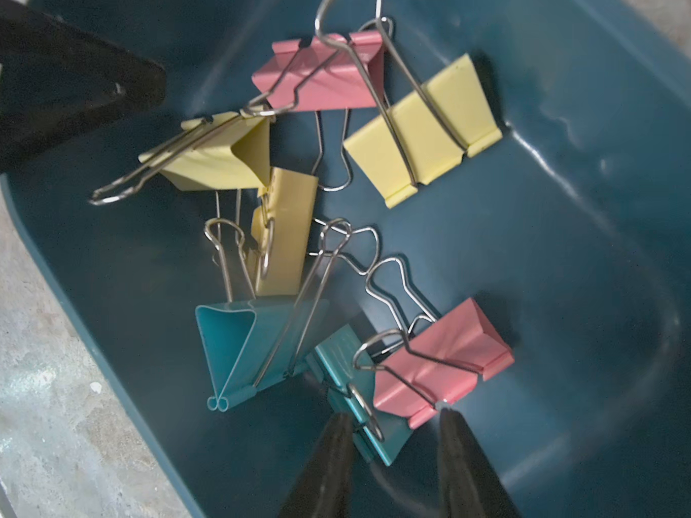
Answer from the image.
Which of the teal clip seen at (x=380, y=441) or the binder clips seen at (x=285, y=225) has the larger y coordinate if y increases upward in the image? Answer: the binder clips
Would a block dropped immediately to the image-right of the binder clips seen at (x=285, y=225) crowd the space between the binder clips seen at (x=285, y=225) and the pink clip seen at (x=441, y=362)? Answer: yes
If the robot collected items in top-down order as shown in the photo, which of the pink clip seen at (x=441, y=362) or the teal clip seen at (x=380, y=441) would be collected earlier? Answer: the pink clip
If the photo were rotated 90 degrees counterclockwise, would the pink clip seen at (x=441, y=362) appear below or above the binder clips seen at (x=285, y=225)? Answer: above
